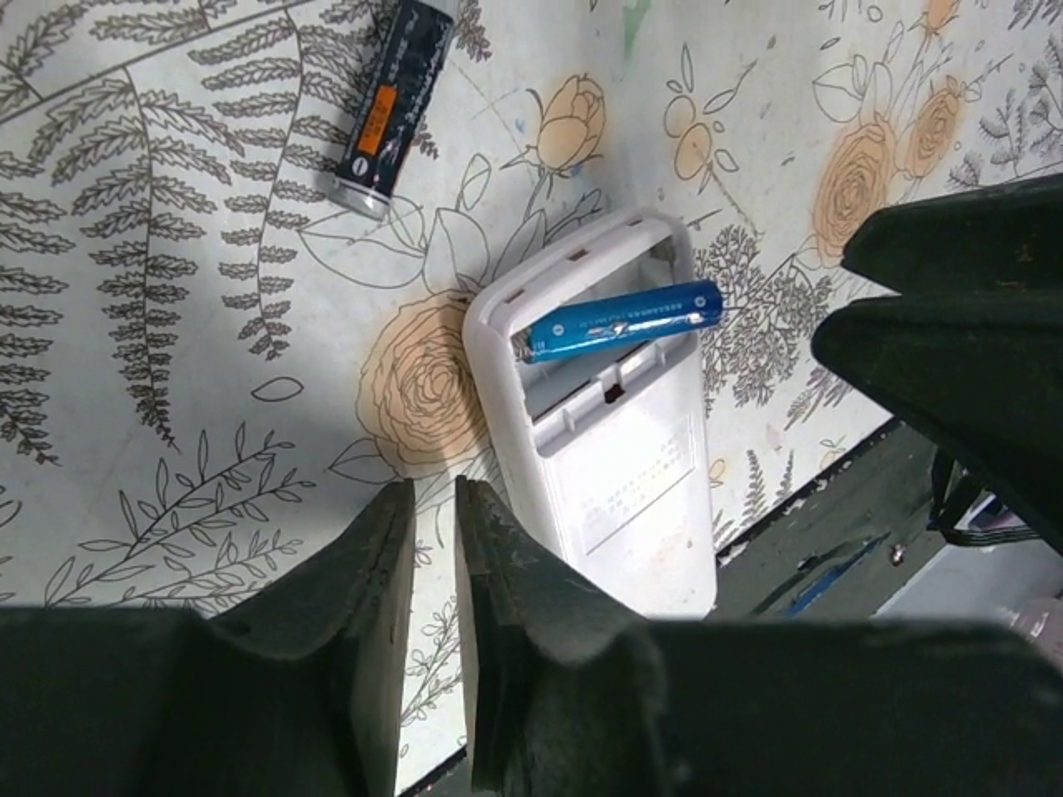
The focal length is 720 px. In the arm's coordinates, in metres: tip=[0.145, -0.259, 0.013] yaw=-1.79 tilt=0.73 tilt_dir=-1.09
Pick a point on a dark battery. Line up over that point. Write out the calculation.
Dark battery: at (377, 145)
Where the gripper would land: (416, 484)
Gap right in the image: about -0.013 m
Gap up in the image: about 0.070 m
Image right, in the arm's axes = (cos(yaw), sin(yaw)) = (cos(-1.79), sin(-1.79)) = (-0.217, -0.976)
Image up, in the arm's axes = (-sin(yaw), cos(yaw)) = (0.976, -0.217)
Move = gap right * image right + gap up * image up = -0.013 * (-0.217, -0.976) + 0.070 * (0.976, -0.217) = (0.071, -0.003) m
Target = tip + move = (0.145, -0.259) + (0.071, -0.003) = (0.216, -0.262) m
Distance to move = sqrt(0.071^2 + (-0.003)^2) = 0.071 m
Lined up to begin with (within 0.02 m)? 0.071 >= 0.02, so no
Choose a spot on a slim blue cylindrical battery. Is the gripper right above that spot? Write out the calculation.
Slim blue cylindrical battery: at (641, 316)
Where the gripper would land: (416, 484)
Gap right in the image: about 0.040 m
Gap up in the image: about 0.036 m
Image right, in the arm's axes = (cos(yaw), sin(yaw)) = (cos(-1.79), sin(-1.79)) = (-0.217, -0.976)
Image up, in the arm's axes = (-sin(yaw), cos(yaw)) = (0.976, -0.217)
Move = gap right * image right + gap up * image up = 0.040 * (-0.217, -0.976) + 0.036 * (0.976, -0.217) = (0.026, -0.047) m
Target = tip + move = (0.145, -0.259) + (0.026, -0.047) = (0.171, -0.306) m
Distance to move = sqrt(0.026^2 + (-0.047)^2) = 0.054 m
Lined up (within 0.02 m)? 0.054 >= 0.02, so no
